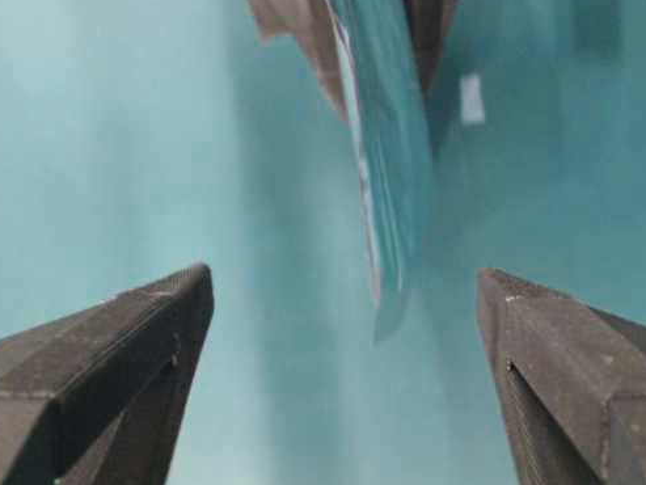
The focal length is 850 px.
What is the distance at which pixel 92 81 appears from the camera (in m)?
0.36

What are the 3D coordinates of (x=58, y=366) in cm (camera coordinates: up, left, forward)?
(-1.5, 3.2, 10.3)

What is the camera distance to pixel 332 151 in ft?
1.18

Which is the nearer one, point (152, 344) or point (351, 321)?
point (152, 344)

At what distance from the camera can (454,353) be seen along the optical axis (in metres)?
0.36

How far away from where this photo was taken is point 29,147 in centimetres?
36.2

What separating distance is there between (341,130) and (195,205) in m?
0.07

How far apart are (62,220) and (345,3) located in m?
0.21

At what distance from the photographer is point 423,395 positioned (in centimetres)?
36.1

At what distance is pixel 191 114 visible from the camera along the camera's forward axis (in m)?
0.36

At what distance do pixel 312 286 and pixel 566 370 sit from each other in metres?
0.26

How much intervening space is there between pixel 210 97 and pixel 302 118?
39 millimetres

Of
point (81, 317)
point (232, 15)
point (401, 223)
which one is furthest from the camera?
point (232, 15)

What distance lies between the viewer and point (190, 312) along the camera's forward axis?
147 mm

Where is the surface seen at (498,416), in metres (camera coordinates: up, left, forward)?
(-0.074, -0.075, 0.361)

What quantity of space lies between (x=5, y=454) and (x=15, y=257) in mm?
298

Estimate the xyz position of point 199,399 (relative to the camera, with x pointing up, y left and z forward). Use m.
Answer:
(-0.067, 0.053, 0.365)

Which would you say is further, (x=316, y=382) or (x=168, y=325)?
(x=316, y=382)

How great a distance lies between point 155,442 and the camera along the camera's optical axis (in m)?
0.13

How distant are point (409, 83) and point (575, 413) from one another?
149 mm

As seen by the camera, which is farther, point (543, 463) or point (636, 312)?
point (636, 312)

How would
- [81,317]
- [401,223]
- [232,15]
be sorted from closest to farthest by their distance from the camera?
1. [81,317]
2. [401,223]
3. [232,15]

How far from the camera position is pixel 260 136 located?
0.36 m
